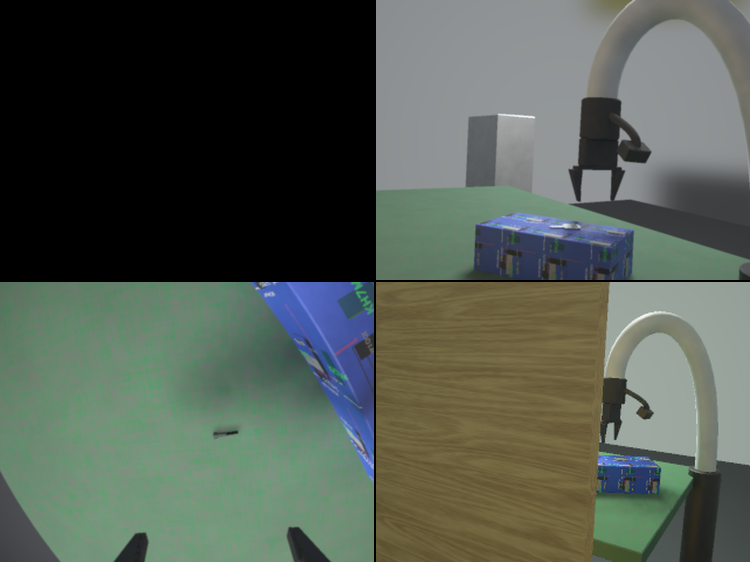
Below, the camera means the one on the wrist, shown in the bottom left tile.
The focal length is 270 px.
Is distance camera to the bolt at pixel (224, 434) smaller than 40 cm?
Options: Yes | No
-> Yes
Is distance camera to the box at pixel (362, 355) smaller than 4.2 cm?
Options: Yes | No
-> No
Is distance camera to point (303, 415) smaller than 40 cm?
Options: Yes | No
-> Yes
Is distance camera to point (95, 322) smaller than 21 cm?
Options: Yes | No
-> Yes
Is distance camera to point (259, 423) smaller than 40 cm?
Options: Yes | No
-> Yes
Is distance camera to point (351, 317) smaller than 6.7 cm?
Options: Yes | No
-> No
